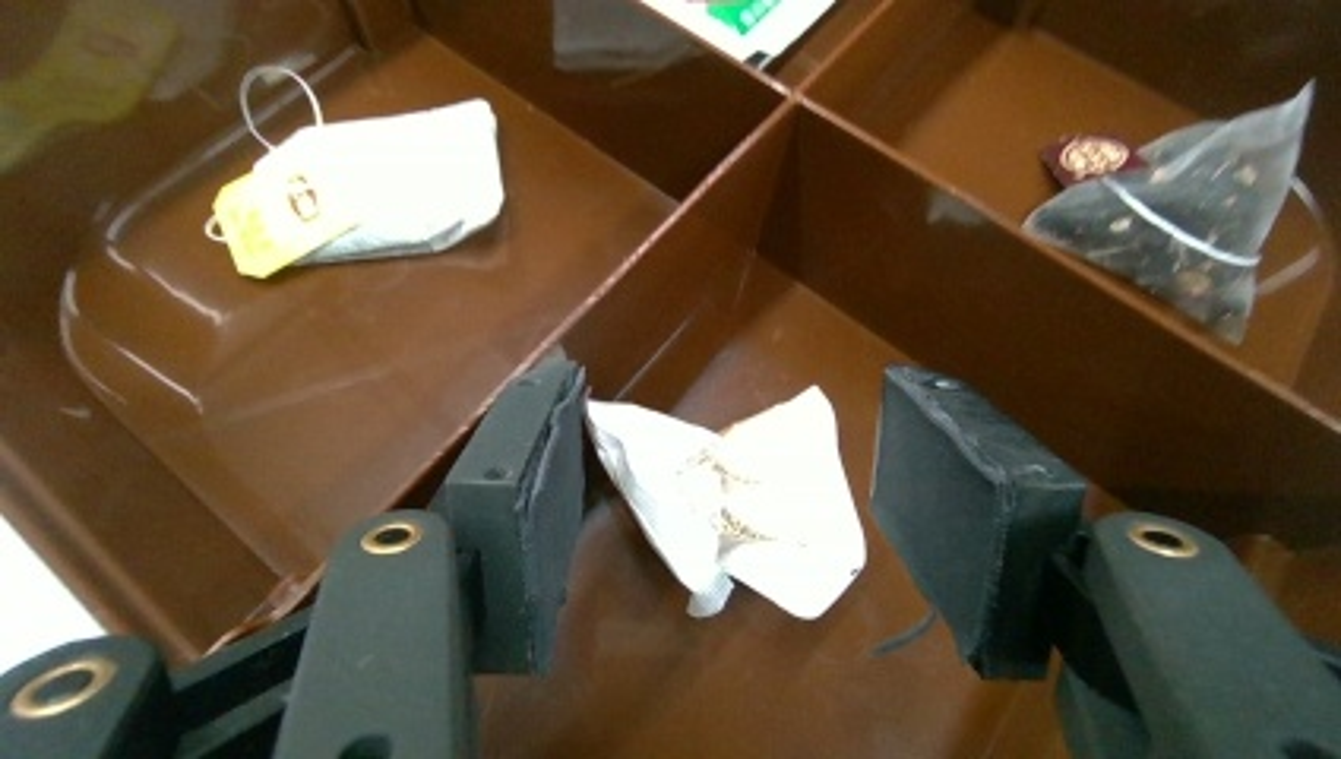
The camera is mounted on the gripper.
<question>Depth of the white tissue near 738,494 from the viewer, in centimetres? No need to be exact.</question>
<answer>11 cm</answer>
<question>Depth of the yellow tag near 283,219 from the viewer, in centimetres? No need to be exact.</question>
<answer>15 cm</answer>
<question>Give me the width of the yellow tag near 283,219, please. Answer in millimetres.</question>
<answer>23 mm</answer>
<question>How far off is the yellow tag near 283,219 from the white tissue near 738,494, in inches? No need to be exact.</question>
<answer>5 in</answer>
